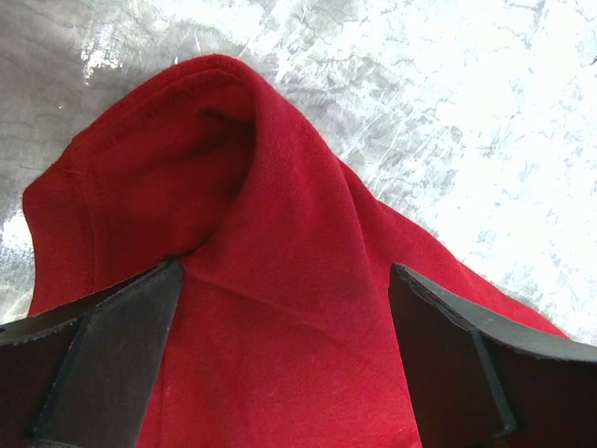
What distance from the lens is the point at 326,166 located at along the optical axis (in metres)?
0.146

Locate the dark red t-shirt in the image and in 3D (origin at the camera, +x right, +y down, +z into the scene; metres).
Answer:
[280, 307], at (-0.008, 0.036, 0.163)

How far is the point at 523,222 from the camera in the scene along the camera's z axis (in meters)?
0.229

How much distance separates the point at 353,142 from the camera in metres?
0.167

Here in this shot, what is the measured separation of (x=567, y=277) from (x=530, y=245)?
0.059 metres

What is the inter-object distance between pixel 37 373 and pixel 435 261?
0.177 m

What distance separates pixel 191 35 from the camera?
13.0 cm

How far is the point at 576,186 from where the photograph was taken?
0.777 feet

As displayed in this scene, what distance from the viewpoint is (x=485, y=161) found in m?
0.201

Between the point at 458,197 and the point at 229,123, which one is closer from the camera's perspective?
the point at 229,123

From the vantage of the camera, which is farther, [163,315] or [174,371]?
[174,371]

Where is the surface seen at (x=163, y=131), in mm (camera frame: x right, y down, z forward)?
(-48, -34, 131)

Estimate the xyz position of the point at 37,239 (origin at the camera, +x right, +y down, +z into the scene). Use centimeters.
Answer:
(-9.3, 0.5, 13.0)

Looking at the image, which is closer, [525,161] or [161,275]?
[161,275]

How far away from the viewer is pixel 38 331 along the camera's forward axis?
0.076 m

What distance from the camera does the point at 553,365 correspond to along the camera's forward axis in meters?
0.053

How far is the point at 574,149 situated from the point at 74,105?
270 millimetres

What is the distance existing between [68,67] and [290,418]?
0.187 m
